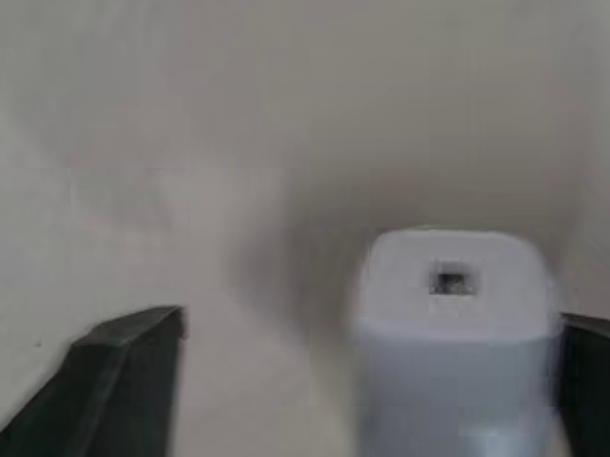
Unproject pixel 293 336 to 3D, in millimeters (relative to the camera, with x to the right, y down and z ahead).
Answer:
(-2, 18, 121)

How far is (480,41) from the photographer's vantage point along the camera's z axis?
10.2 cm

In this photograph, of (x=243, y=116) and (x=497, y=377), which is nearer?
(x=497, y=377)

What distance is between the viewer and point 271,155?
113 millimetres

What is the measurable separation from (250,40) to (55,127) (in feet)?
0.116

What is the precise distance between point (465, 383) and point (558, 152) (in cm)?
3.9

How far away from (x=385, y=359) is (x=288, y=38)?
1.87 inches

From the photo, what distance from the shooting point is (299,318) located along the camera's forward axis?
4.73 inches

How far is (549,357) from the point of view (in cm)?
8.7

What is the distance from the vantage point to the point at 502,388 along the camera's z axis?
3.36 inches

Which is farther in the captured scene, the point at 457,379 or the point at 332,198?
the point at 332,198

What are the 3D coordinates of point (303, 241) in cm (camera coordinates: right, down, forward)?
(0.0, 0.2, 11.6)

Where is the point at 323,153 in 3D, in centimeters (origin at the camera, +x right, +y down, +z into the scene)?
(0.3, -1.1, 11.1)

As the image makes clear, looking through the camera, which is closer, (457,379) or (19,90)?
(457,379)

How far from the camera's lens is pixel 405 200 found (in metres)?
0.110

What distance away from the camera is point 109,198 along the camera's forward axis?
12.0 cm

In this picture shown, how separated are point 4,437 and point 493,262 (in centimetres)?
6.2

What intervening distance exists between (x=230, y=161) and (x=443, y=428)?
0.052 metres

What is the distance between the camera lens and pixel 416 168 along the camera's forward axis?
0.357ft

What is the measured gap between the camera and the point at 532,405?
8.7 cm

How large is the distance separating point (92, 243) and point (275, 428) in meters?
0.044
